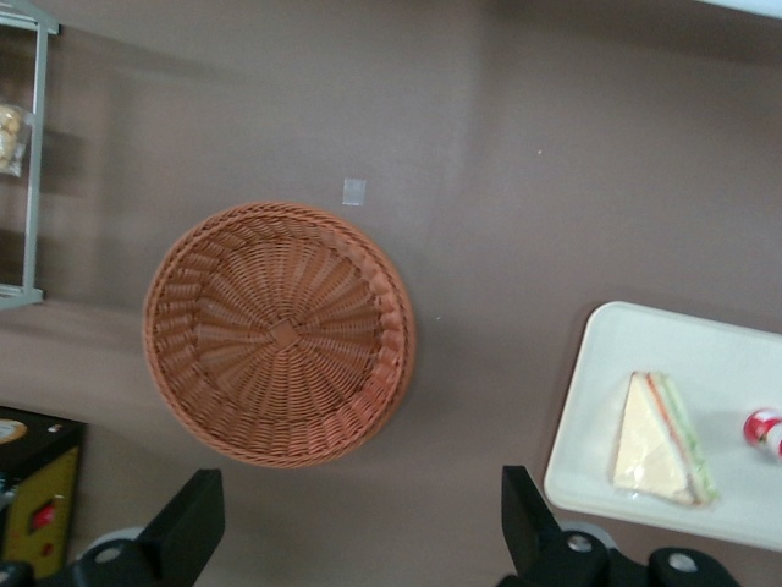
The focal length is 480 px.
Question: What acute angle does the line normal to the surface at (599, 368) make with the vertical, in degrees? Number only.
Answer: 1

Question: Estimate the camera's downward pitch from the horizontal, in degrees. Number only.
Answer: 83

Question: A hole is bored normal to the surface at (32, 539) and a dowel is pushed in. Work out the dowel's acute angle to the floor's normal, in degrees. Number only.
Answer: 88

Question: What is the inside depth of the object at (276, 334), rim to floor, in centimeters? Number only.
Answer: 5

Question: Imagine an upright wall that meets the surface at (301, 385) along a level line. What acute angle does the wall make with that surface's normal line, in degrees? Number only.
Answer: 5

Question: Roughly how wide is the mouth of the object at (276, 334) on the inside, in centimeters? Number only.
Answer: 27

